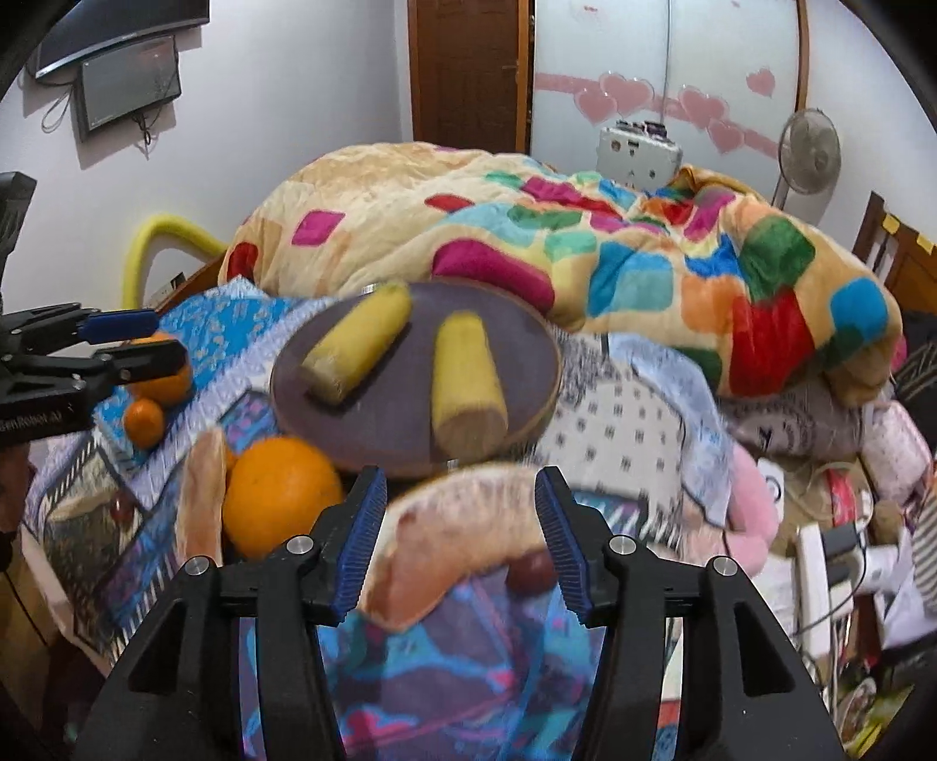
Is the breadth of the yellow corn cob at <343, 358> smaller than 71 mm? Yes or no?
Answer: Yes.
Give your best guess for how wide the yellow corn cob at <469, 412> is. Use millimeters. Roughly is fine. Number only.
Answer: 34
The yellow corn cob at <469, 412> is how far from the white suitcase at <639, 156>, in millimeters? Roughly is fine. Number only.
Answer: 1583
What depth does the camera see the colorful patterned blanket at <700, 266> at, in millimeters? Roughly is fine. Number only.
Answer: 444
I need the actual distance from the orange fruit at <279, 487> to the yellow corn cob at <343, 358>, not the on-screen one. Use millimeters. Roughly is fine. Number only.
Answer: 99
